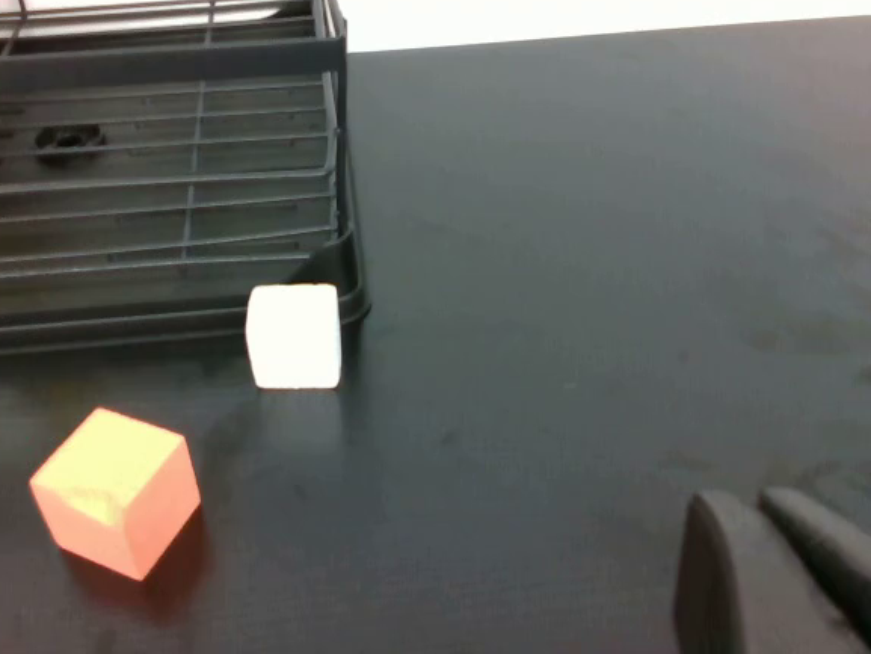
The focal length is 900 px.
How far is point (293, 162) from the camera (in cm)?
42.9
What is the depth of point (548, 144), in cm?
45.9
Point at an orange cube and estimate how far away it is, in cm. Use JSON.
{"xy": [113, 491], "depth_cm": 26.0}
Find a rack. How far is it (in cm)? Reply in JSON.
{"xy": [151, 169], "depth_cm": 42.0}
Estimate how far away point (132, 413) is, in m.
0.318
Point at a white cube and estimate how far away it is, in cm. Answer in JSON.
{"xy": [292, 317], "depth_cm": 32.0}
